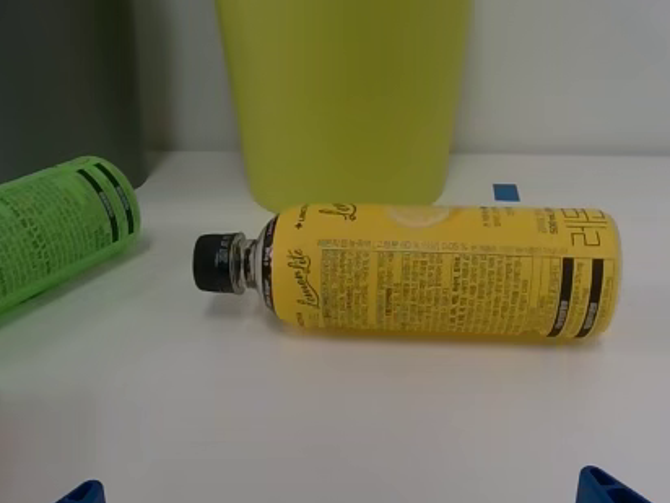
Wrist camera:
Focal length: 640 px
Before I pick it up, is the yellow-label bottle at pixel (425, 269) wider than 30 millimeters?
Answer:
yep
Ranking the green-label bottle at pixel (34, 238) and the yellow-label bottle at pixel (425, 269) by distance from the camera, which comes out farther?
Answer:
the green-label bottle
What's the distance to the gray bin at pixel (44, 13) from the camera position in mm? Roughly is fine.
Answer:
422 millimeters
